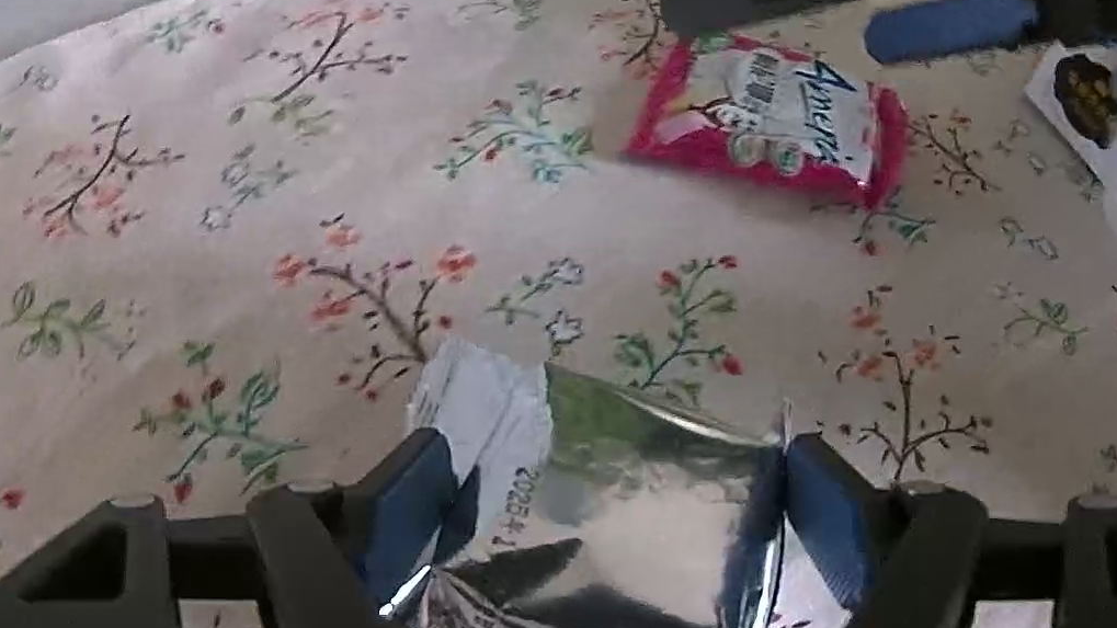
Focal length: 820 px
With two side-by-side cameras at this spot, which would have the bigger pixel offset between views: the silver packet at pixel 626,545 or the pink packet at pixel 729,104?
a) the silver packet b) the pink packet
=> a) the silver packet
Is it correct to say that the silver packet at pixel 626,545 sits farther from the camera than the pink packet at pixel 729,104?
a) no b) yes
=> a) no
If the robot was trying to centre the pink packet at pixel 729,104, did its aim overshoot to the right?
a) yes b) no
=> b) no
